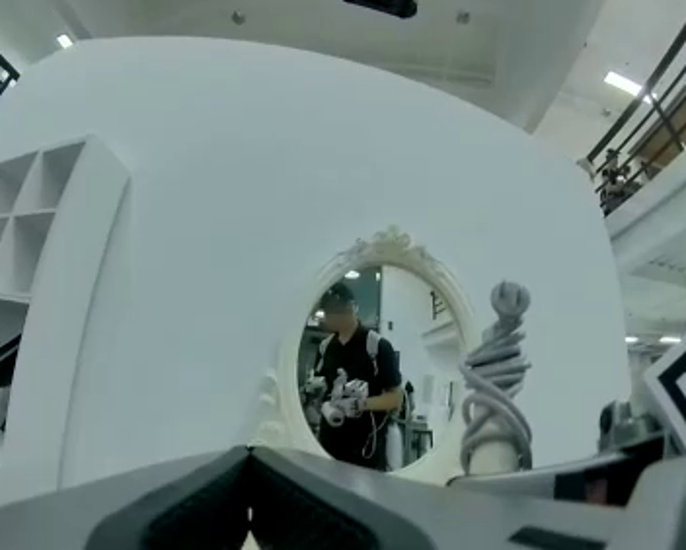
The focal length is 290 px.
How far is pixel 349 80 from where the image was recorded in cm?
119.6

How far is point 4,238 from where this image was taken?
584mm

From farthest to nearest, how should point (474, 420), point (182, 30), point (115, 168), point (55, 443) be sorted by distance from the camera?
1. point (182, 30)
2. point (115, 168)
3. point (55, 443)
4. point (474, 420)

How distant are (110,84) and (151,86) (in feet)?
1.30

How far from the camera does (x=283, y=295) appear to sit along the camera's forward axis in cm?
82.8

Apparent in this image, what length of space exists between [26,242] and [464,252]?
151.6cm

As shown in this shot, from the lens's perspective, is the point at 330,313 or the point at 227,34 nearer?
the point at 330,313

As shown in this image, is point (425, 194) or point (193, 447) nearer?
point (193, 447)

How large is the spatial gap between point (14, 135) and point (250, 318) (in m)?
2.29

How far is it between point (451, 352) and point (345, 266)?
0.37 m

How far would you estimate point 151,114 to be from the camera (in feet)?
3.67

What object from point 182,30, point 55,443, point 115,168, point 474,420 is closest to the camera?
point 474,420

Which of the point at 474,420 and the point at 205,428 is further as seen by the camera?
the point at 205,428

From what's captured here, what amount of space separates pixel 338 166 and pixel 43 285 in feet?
3.36

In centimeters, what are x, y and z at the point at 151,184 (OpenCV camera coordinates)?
(-72.0, -37.8, 96.0)

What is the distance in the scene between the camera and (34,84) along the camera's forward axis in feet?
4.56

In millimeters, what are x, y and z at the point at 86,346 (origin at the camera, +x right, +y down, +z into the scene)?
(-843, 236, 716)

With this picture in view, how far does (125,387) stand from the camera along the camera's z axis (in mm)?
690

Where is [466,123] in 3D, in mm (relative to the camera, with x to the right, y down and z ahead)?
(507, -582, 1135)

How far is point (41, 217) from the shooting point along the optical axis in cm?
64.1

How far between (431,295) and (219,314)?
61.5cm

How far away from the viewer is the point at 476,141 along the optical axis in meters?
1.10

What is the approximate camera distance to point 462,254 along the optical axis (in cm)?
91.0
